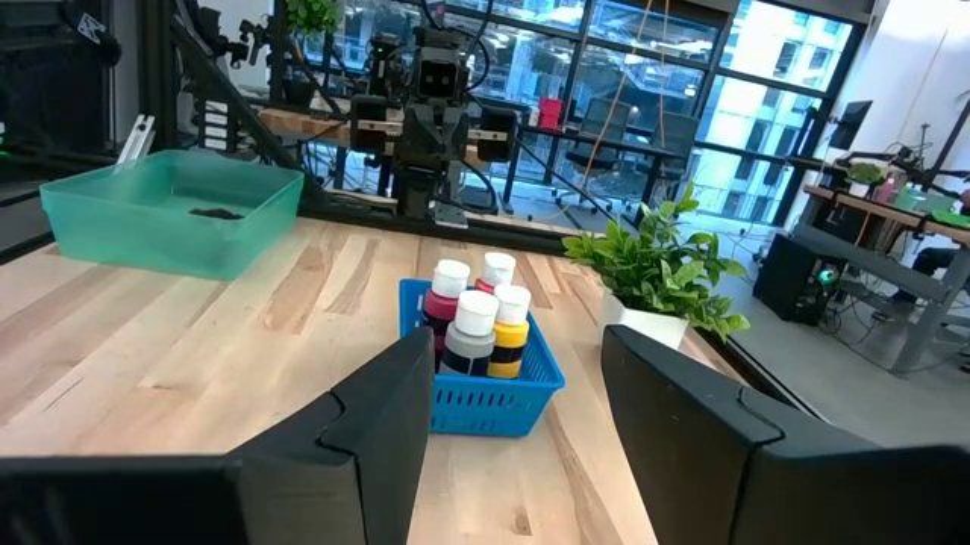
What forward advance puts the fingertips level with the blue basket at (482,406)?
A: 18.8 cm
B: 29.3 cm
C: 7.8 cm
D: 12.1 cm
-> A
Move the jaws to point at the blue basket at (482,406): how far each way?
A: 1.2 cm left, 14.9 cm up
B: 1.2 cm left, 14.9 cm down
-> B
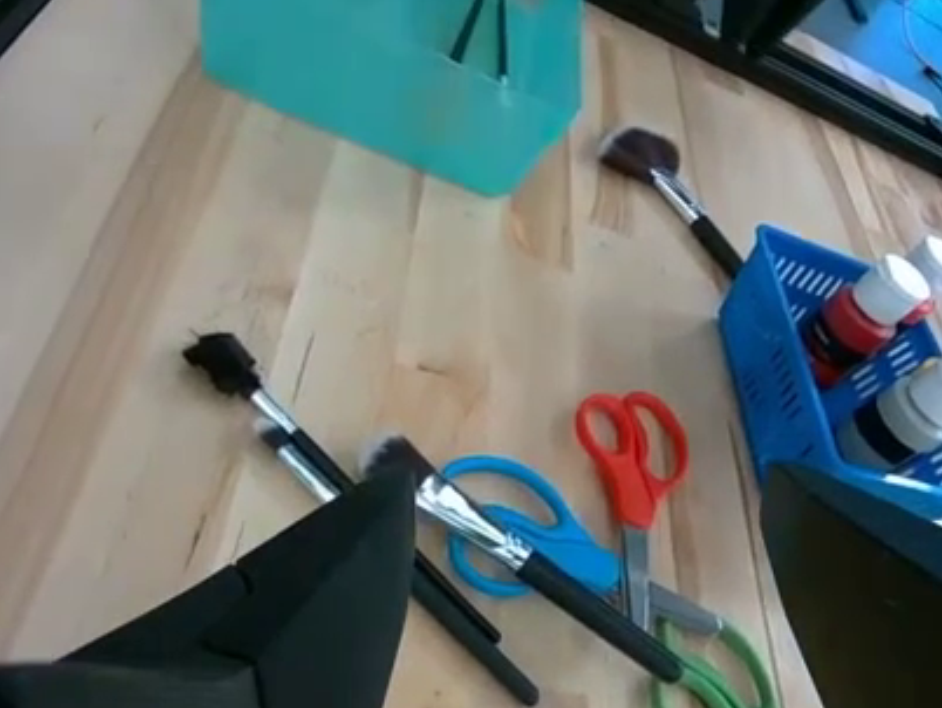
What forward advance puts the fingertips level with the teal bin at (329,29)?
A: 27.8 cm
B: 201.2 cm
C: 53.7 cm
D: 104.0 cm
-> A
Move the jaws to point at the dark-handled fan brush at (650,657): how far each way?
A: 2.8 cm left, 12.9 cm up
B: 2.8 cm right, 12.9 cm down
C: 2.8 cm right, 12.9 cm up
D: 2.8 cm left, 12.9 cm down
-> B
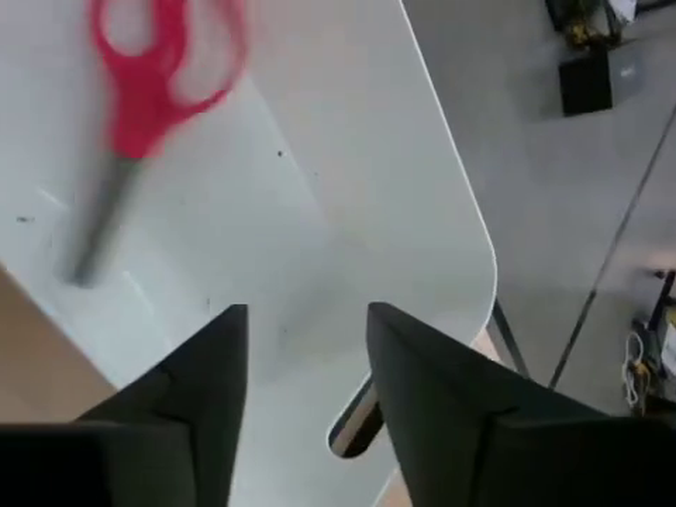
What forward advance puts the fingertips level with the red-handled scissors at (151,113)?
A: 9.2 cm
B: 13.3 cm
-> A
Move the jaws to point at the red-handled scissors at (151,113): how far each way?
A: 6.0 cm left, 4.3 cm down
B: 6.0 cm right, 4.3 cm down
C: 6.0 cm left, 4.3 cm up
D: 6.0 cm right, 4.3 cm up
-> C
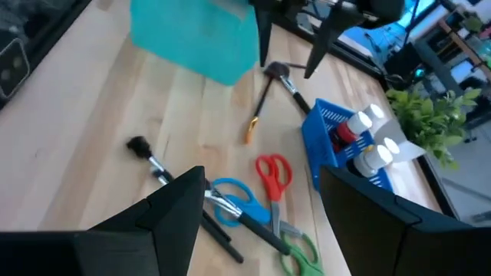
What forward advance puts the fingertips level with the basket at (314,137)?
A: 8.2 cm
B: 18.2 cm
C: 12.3 cm
D: 27.1 cm
-> D
Move the jaws to point at the scissors at (297,254): how far each way?
A: 5.0 cm right, 17.4 cm up
B: 5.0 cm left, 17.4 cm up
C: 5.0 cm right, 17.4 cm down
D: 5.0 cm left, 17.4 cm down
-> C
